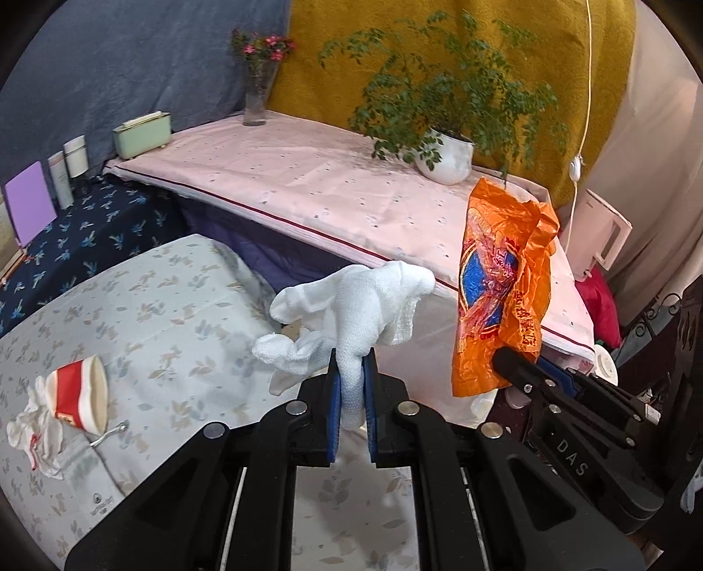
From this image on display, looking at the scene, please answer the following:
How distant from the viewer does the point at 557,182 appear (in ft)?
2.175

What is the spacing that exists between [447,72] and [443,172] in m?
0.279

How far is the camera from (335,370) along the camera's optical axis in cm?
10.4

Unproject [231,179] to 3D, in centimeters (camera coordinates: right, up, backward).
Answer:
(-23.8, 20.9, -46.7)

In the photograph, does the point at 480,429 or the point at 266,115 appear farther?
the point at 266,115

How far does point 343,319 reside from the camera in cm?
12.3

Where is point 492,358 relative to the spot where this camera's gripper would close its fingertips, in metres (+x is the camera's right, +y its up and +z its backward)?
(0.090, -0.013, -0.023)

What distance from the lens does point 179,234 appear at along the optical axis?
0.705 m

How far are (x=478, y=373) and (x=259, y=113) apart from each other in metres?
1.119

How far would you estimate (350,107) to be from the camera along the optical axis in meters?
0.879

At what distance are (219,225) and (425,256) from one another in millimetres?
585

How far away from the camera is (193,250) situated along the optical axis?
0.382 m

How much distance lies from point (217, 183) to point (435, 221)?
17.24 inches

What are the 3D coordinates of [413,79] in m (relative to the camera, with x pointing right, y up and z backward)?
(0.183, 0.620, -0.628)

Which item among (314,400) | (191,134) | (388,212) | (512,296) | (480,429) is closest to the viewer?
(480,429)

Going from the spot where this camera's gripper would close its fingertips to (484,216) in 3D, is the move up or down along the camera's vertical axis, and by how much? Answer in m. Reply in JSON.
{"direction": "up", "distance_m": 0.082}

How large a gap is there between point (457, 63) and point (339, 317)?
0.912 meters

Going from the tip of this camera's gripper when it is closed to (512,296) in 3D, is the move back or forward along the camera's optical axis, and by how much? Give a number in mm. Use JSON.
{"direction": "forward", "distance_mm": 24}

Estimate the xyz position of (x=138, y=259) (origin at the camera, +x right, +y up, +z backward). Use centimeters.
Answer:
(-35.5, 4.3, -34.3)

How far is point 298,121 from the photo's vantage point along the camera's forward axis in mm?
972

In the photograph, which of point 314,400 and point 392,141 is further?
point 392,141

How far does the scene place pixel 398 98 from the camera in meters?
0.517

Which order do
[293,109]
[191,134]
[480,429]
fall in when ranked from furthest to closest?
[293,109] > [191,134] > [480,429]

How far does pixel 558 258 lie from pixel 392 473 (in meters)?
0.605

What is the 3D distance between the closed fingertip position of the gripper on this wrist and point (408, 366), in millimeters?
380

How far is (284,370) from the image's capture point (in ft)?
0.431

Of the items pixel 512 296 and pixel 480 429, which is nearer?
pixel 480 429
